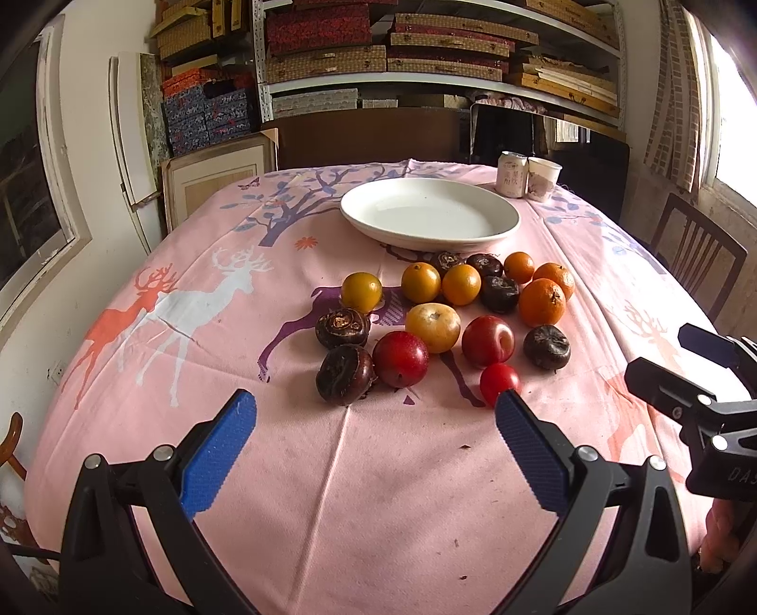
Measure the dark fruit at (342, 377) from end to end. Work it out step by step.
Actual size ≈ 4.2 cm
Opposite edges: (327, 401), (363, 349)
Apparent size = √((363 - 327)² + (401 - 349)²) = 63 px
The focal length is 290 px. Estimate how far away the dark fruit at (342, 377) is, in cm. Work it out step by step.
Depth = focal length · actual size / apparent size = 290 · 4.2 / 63 = 19.3 cm
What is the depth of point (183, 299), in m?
0.284
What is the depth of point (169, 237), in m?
0.410
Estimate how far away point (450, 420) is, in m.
0.180
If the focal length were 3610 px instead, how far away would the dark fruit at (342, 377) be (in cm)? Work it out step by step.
Depth = focal length · actual size / apparent size = 3610 · 4.2 / 63 = 240.7 cm
